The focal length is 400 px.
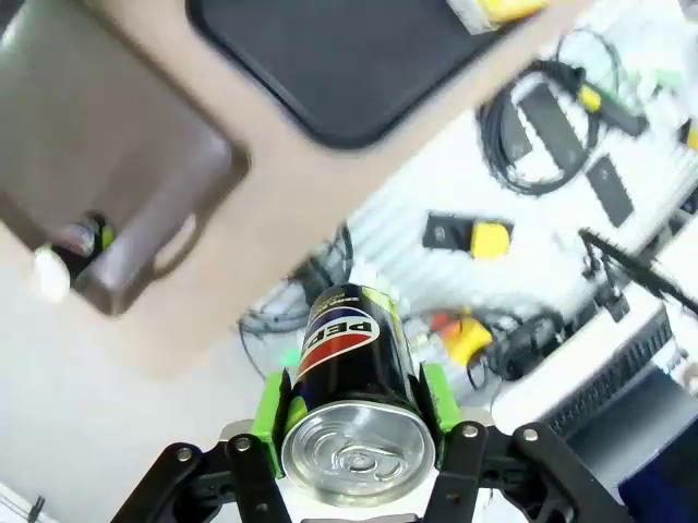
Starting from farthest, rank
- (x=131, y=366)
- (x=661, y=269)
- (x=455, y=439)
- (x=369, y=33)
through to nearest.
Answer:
1. (x=661, y=269)
2. (x=131, y=366)
3. (x=369, y=33)
4. (x=455, y=439)

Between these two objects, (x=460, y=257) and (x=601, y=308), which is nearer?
(x=460, y=257)

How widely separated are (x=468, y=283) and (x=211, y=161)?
1.541ft

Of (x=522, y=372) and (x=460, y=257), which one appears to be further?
(x=522, y=372)

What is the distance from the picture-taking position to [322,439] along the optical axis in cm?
10.7

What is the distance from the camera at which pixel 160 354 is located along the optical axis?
19.28 inches

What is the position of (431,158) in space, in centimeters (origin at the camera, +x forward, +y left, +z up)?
(56.1, -12.2, 16.0)

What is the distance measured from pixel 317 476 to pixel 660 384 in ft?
3.25

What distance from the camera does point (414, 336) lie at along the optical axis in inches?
24.86

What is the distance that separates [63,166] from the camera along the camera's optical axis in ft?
1.17

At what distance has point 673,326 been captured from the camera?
71.4 cm

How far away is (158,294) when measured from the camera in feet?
1.47

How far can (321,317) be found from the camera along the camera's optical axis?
16.6 cm

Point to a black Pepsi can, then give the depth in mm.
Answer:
(351,365), 122 mm

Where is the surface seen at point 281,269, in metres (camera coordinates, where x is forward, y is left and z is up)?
(0.450, 0.077, -0.004)

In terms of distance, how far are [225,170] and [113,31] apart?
0.662 feet

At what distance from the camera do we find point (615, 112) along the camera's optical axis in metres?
0.51

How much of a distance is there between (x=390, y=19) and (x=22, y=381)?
858 mm
